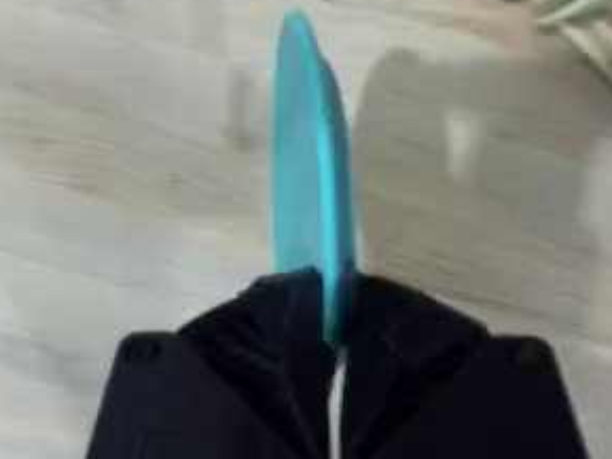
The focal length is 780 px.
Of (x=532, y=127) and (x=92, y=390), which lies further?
(x=92, y=390)

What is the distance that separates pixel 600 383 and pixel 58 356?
0.305 meters

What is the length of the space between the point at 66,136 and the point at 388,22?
0.613 ft

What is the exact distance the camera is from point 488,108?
404 millimetres

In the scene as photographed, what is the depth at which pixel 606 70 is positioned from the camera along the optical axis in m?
0.382

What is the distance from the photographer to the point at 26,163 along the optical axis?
1.438ft

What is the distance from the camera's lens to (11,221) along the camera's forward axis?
1.456ft

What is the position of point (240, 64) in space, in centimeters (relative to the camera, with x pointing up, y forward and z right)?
(8.8, 41.7, -3.5)

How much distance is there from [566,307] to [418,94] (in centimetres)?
14.0

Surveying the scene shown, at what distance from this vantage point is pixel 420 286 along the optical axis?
420 mm

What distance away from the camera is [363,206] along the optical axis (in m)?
0.419

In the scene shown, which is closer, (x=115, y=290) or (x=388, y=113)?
(x=388, y=113)

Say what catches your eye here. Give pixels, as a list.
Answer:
- turquoise plate [314, 153]

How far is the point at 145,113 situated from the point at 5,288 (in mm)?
132

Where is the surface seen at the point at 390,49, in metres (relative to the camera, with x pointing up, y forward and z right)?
(0.094, 0.406, 0.045)

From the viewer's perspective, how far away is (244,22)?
0.413m

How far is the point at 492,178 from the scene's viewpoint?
16.08 inches
